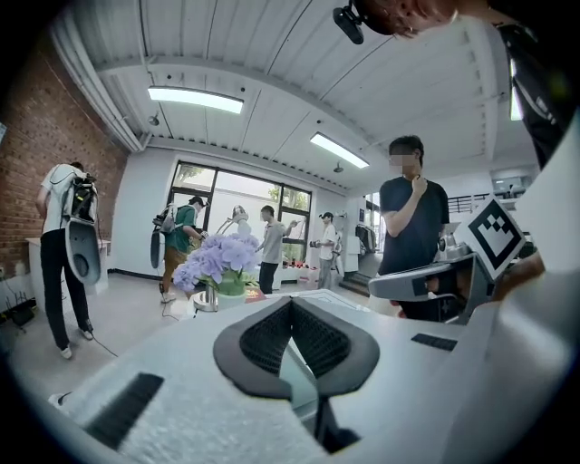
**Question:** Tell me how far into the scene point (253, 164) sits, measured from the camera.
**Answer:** Depth: 277.3 centimeters.

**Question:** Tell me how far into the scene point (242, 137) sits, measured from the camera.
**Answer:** Depth: 215.4 centimeters.

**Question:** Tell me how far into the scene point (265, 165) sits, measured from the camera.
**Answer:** Depth: 288.2 centimeters.

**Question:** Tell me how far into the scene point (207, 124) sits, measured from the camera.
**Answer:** Depth: 175.9 centimeters.

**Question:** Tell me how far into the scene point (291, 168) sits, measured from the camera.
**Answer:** Depth: 318.2 centimeters.

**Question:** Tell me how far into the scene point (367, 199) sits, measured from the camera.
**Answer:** Depth: 509.9 centimeters.

